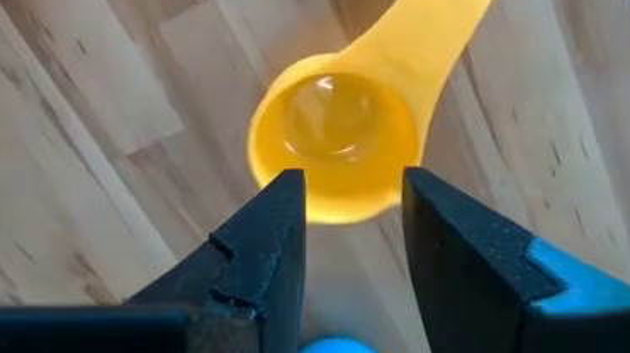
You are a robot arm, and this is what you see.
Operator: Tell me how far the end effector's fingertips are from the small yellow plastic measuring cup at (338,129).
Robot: about 15.6 centimetres
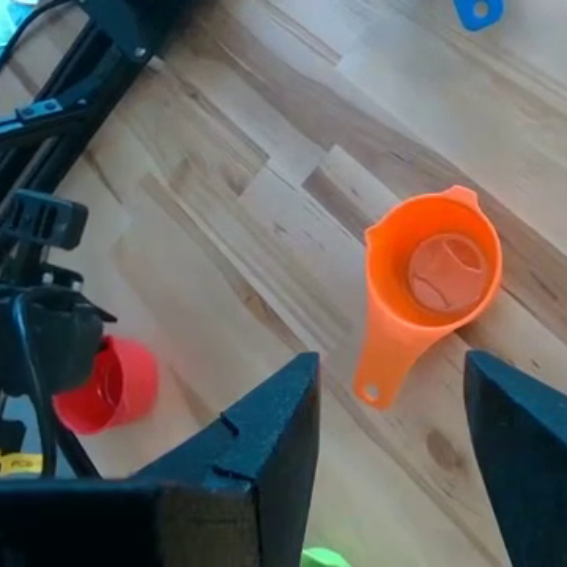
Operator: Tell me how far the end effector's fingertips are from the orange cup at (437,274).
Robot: about 26.3 centimetres
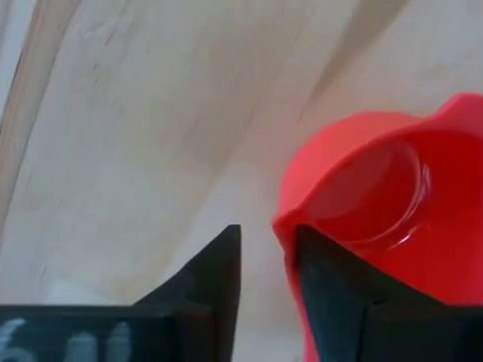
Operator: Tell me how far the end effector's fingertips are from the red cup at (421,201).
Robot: about 7.3 centimetres
